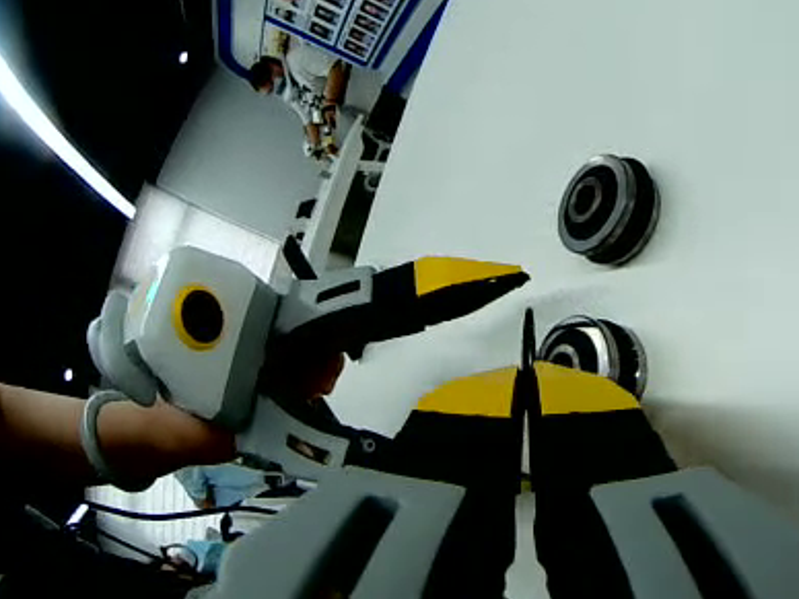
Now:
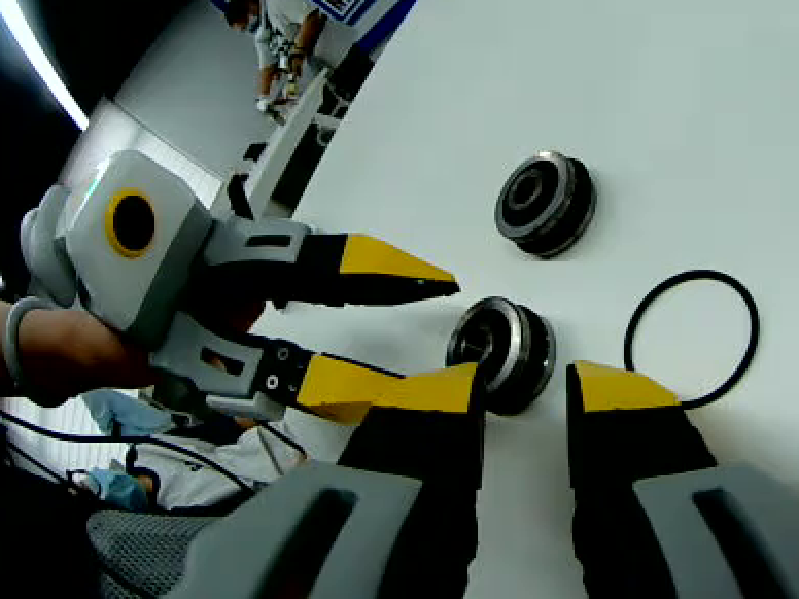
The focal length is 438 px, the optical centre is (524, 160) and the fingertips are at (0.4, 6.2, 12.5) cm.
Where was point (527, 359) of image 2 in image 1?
[618, 375]
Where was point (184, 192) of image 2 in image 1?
[245, 277]
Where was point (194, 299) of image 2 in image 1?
[273, 372]
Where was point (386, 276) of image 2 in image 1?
[460, 285]
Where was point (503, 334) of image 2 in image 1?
[589, 353]
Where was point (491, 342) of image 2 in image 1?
[577, 363]
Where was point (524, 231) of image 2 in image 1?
[591, 243]
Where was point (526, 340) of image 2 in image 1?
[613, 356]
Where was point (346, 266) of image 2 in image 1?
[422, 287]
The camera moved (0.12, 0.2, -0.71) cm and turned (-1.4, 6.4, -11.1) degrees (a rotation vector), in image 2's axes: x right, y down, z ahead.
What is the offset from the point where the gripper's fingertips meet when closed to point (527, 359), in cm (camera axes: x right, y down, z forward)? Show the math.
Same point in image 1: (618, 375)
Lens distortion: too large to triangulate
Depth by eye ~ 13.4 cm
Right of the camera ~ 0.1 cm
Down from the camera ~ 6.6 cm
From the fingertips = (right, down, depth) - fingertips = (0.1, 6.6, 13.4) - (0.4, 6.2, 12.5) = (-0.3, 0.4, 0.9) cm
Between the fingers? maybe
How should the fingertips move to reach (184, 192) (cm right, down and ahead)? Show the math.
Same point in image 1: (245, 277)
Lens distortion: too large to triangulate
Depth by eye ~ 15.0 cm
Right of the camera ~ -15.0 cm
Down from the camera ~ 1.4 cm
From the fingertips = (right, down, depth) - fingertips = (-15.0, 1.4, 15.0) - (0.4, 6.2, 12.5) = (-15.4, -4.8, 2.5) cm
Between the fingers? no
